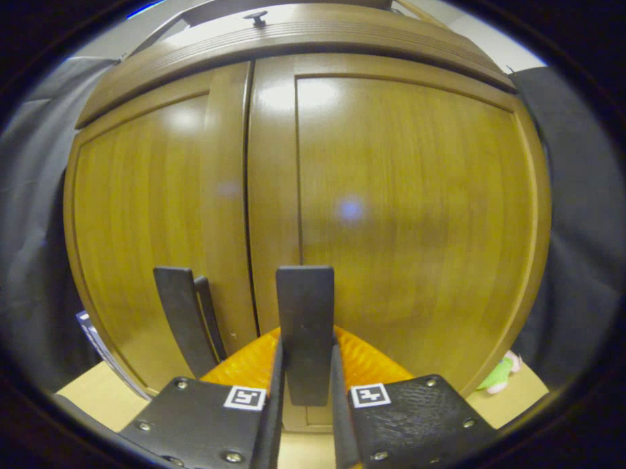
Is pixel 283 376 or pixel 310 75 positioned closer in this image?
pixel 283 376

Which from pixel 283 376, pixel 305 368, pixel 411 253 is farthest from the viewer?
pixel 411 253

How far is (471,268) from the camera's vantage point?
0.132m

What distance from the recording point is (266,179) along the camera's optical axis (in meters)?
0.130

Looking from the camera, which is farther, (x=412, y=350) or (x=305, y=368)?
(x=412, y=350)

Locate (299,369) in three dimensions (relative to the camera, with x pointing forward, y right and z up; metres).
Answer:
(0.107, -0.007, -0.091)

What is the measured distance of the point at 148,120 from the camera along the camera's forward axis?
0.123 meters

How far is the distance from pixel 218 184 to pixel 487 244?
0.201 meters

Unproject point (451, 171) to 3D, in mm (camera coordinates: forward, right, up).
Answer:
(125, 96, 50)

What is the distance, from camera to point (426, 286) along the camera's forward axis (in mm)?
136

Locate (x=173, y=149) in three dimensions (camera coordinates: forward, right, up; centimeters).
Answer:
(12.8, -10.3, 7.4)

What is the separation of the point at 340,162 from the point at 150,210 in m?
0.146

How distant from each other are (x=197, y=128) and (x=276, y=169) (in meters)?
0.074

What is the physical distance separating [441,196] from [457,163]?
0.034 metres

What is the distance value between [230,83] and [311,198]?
0.123 meters

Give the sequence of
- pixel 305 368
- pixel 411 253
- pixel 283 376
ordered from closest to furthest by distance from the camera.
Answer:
pixel 283 376, pixel 305 368, pixel 411 253

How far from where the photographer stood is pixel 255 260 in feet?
0.450

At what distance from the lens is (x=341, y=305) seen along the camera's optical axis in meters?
0.140

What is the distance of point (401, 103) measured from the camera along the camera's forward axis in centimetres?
11.9

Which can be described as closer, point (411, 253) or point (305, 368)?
point (305, 368)

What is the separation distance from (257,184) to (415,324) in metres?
0.160

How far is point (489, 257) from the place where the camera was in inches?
5.12

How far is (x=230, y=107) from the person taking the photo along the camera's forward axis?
12.2cm
